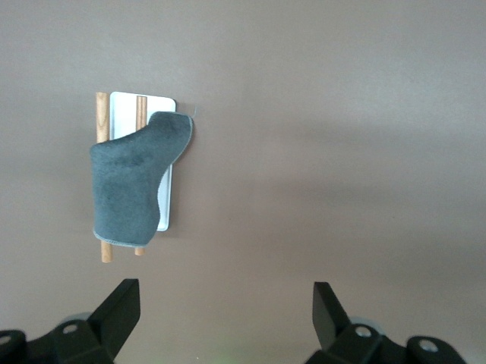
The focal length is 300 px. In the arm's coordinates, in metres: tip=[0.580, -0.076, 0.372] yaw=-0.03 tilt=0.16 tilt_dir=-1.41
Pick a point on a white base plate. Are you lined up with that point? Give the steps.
White base plate: at (122, 102)
Going straight down, the gripper lands at: (233, 169)
Gap right in the picture: about -0.178 m
Gap up in the picture: about 0.118 m
Picture right, in the arm's axes = (cos(yaw), sin(yaw)) = (cos(-0.03), sin(-0.03)) = (1.000, -0.030)
Picture up, in the arm's axes = (-sin(yaw), cos(yaw)) = (0.030, 1.000)
Move = gap right * picture right + gap up * picture up = -0.178 * (1.000, -0.030) + 0.118 * (0.030, 1.000) = (-0.174, 0.123) m
Target = tip + move = (0.580, -0.076) + (-0.174, 0.123) = (0.406, 0.047) m
Length of the move = sqrt((-0.174)^2 + 0.123^2) = 0.213 m
Lined up (within 0.02 m)? 0.213 >= 0.02, so no
